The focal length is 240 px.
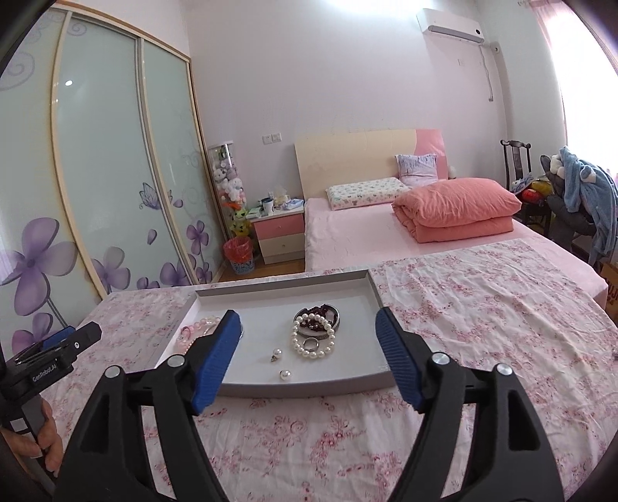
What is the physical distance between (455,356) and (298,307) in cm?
24.9

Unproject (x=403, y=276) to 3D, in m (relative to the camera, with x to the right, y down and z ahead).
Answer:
(0.172, 0.047, 0.408)

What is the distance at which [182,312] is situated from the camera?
370mm

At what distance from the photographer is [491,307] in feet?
0.901

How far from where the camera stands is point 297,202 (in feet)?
6.964

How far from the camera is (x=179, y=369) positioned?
0.218 ft

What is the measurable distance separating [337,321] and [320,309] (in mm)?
38

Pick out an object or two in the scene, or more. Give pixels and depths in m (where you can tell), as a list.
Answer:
- red bin [239, 253]: 2.017 m
- white pearl bracelet [313, 335]
- pink bed [386, 228]: 1.382 m
- small metal dish [335, 317]: 0.331 m
- shallow grey tray [270, 295]: 0.409 m

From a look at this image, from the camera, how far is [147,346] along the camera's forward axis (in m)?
0.331

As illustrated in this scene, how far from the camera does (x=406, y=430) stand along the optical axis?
16.6cm

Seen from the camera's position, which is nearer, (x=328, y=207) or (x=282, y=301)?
(x=282, y=301)

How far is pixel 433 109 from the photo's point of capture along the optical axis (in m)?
1.885

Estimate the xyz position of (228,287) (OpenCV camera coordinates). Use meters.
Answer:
(-0.146, 0.068, 0.416)

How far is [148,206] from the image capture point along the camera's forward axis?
1259mm

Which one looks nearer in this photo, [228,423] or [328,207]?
[228,423]

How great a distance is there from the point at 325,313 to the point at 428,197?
103.4 cm

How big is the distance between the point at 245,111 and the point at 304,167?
81.6cm

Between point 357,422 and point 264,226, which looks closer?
point 357,422
